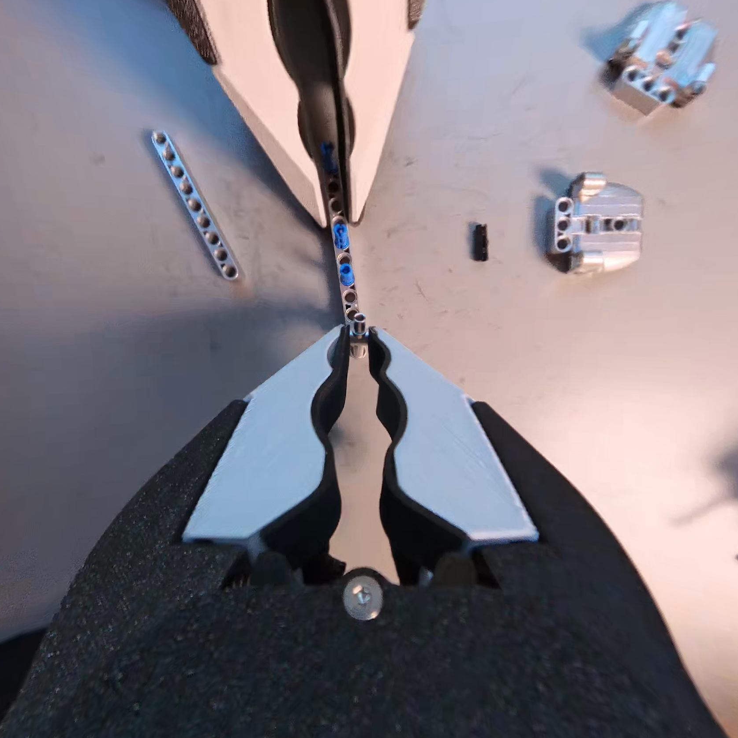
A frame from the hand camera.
Which lies at a shorter distance from the camera: the point at <304, 547> or the point at <266, 202>? Reply in plain English. Answer: That would be the point at <304, 547>.
How far is the small grey pin @ <357, 322> from the point at <601, 84>? A rough figure will do. Reply in plain English. Answer: ~15 centimeters
Tell me the distance from the viewpoint to the small grey pin @ <357, 322>. A rough figure will do. Reply in plain English. Answer: I'd say 15 centimeters.
I'd like the distance from the camera to the point at <601, 84>. A rough figure will do. Reply in plain English. Answer: I'd say 16 centimeters.
Estimate the camera's range to the point at <244, 322>. A rough figure will do. Reply in plain English. Answer: Approximately 17 centimeters.
Tell me if the point at <563, 303> is nearer to the camera than 20 centimeters. Answer: Yes
How far does the point at <686, 217> lie from the point of view of this shot? A rough figure will do. Reply in plain English. Answer: It's roughly 16 centimeters from the lens.
